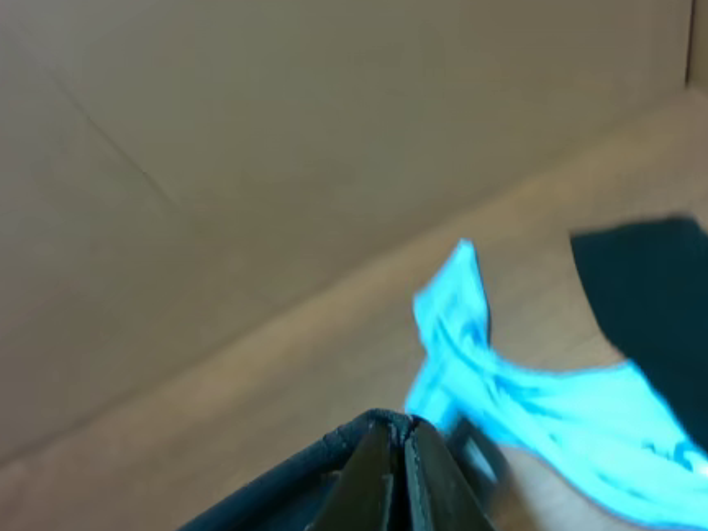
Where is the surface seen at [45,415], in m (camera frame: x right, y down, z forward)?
(-0.427, 0.208, 0.778)

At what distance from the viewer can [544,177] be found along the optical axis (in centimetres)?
71.8

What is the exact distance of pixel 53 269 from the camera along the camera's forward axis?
61.3 centimetres

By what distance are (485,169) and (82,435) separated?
0.69 metres

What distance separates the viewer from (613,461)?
1.558ft

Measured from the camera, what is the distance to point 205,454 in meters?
0.69

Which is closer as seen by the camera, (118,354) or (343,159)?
(343,159)

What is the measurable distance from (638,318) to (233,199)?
0.47 m

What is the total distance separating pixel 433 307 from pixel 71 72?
1.467 feet

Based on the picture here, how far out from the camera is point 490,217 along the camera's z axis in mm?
720

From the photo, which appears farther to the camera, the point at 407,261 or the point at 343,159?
the point at 407,261

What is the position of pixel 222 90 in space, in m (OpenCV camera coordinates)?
(-0.128, -0.171, 0.528)

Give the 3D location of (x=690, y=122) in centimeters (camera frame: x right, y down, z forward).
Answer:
(45.2, -19.3, 66.9)

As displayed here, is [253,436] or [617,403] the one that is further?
[253,436]

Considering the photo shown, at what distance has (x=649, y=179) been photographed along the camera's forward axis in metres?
0.65

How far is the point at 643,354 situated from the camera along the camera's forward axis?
1.718 ft

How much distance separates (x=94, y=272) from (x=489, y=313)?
0.46 metres

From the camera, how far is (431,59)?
0.57 metres

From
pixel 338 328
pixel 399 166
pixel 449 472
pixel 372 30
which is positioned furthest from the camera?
pixel 338 328

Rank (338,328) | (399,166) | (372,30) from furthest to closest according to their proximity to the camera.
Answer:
(338,328) > (399,166) > (372,30)

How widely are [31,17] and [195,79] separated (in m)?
0.13

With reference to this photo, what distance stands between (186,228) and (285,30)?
0.831ft

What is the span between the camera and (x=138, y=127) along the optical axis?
20.83 inches
